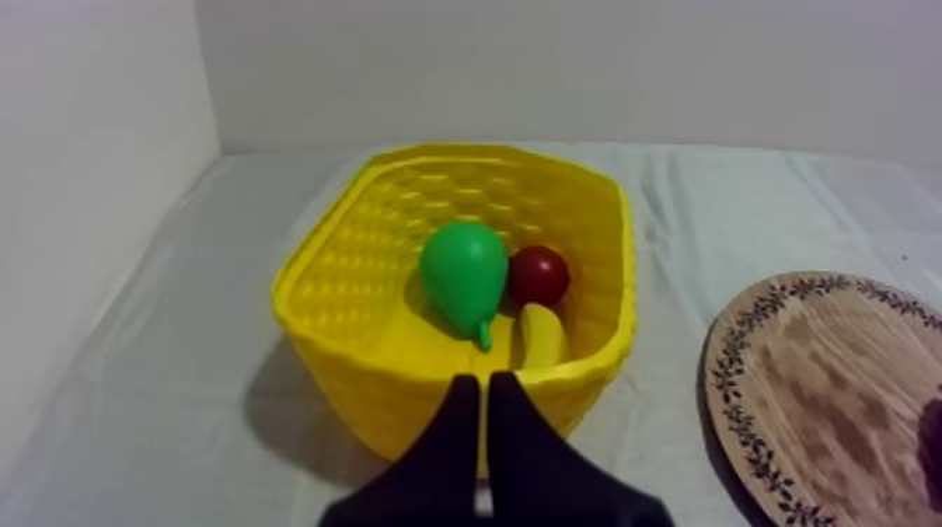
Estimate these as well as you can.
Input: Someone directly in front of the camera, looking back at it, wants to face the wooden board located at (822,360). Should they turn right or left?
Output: Left
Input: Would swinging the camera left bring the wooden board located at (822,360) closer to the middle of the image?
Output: No
